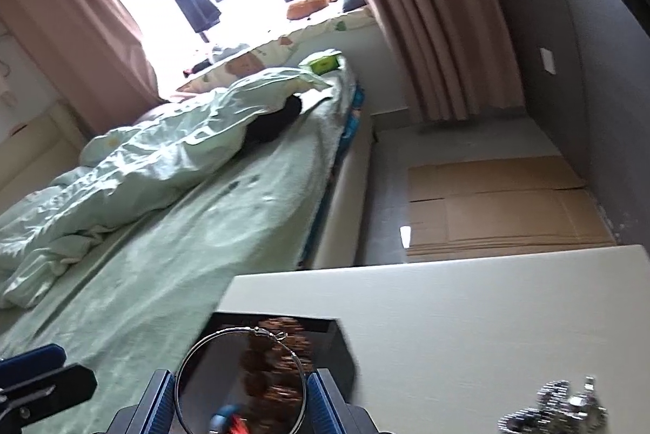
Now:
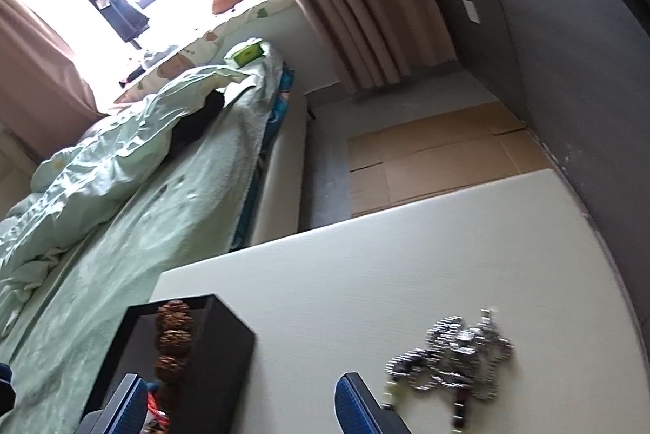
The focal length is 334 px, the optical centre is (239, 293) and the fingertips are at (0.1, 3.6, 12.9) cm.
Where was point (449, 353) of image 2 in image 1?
[561, 417]
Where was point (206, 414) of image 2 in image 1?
out of view
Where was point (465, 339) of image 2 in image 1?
[577, 404]
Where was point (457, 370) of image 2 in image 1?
[564, 433]
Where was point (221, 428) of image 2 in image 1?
out of view
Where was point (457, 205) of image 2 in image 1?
[559, 266]
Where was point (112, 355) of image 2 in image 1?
[185, 365]
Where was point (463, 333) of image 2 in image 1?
[574, 398]
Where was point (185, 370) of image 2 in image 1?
[301, 405]
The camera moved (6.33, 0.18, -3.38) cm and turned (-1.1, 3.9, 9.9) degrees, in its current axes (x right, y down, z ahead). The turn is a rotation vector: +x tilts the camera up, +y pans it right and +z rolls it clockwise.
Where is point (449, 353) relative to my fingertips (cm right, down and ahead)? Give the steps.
Same point in image 1: (561, 417)
Lens distortion: too large to triangulate
Estimated depth: about 15.7 cm
Right of the camera: about 11.7 cm
Down from the camera: about 3.3 cm
Offset = (right, down, depth) - fingertips = (11.7, 3.3, 15.7) - (0.1, 3.6, 12.9) = (11.6, -0.3, 2.8) cm
Would the fingertips close on that exact spot? no
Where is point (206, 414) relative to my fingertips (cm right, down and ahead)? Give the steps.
Same point in image 1: out of view, so can't triangulate
Estimated depth: about 20.5 cm
Right of the camera: about -2.1 cm
Down from the camera: about 7.8 cm
Offset = (right, down, depth) - fingertips = (-2.1, 7.8, 20.5) - (0.1, 3.6, 12.9) = (-2.2, 4.2, 7.6) cm
Would the fingertips close on that exact spot? no
